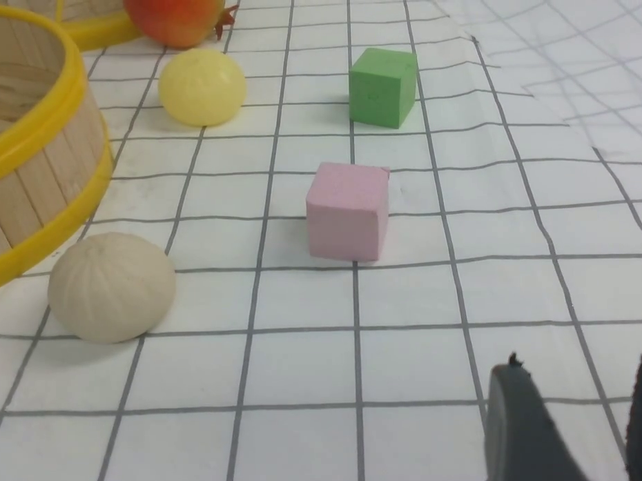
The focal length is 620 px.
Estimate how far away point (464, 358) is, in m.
0.261
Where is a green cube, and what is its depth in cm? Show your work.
Location: (384, 70)
Endpoints: (377, 125), (386, 50)
Size in pixels = √((386 - 377)² + (125 - 50)²) = 76 px
Physical size ≈ 4.6 cm
Depth = focal length × physical size / size in pixels = 620 × 4.6 / 76 = 37.5 cm
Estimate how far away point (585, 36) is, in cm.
46.7
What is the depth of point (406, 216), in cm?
32.9
